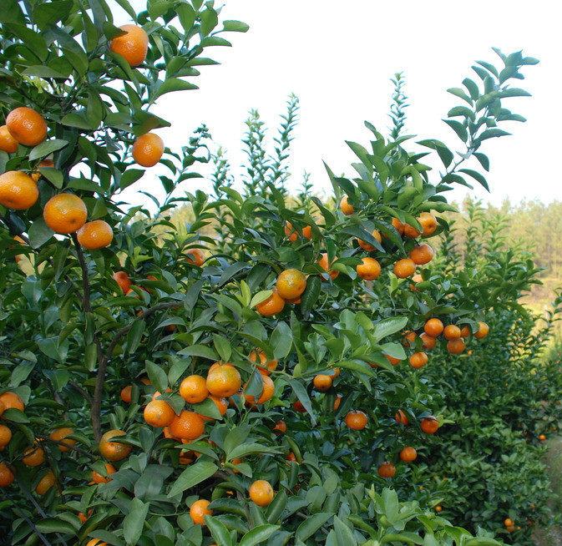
Input: nearer the camera? the green leaf at <193, 477> or point <255, 237>
Output: the green leaf at <193, 477>
Input: Can you tell how far the orange fruit at <65, 213> is from the camera? A rough figure will do.
Output: 95 cm
Input: Camera distance of point <8, 396>? A rough figure will do.
Output: 105 cm
Input: Taking depth into account, what's the distance between the orange fruit at <65, 213> and the green leaf at <193, 477>? A rough figure will do.
Output: 37 cm
Input: If you stretched a string from point <66, 294> straight to point <255, 237>, how long would it be? A rough figure will do.
Output: 29 cm
Input: how far is point <42, 429> from point <8, 396> in real life
A rough figure will do.
Output: 13 cm
Input: please estimate depth for point <66, 294>
A rough figure will do.
Output: 113 cm
Input: distance from camera to point <42, 429>? A rough figure will do.
Output: 116 cm
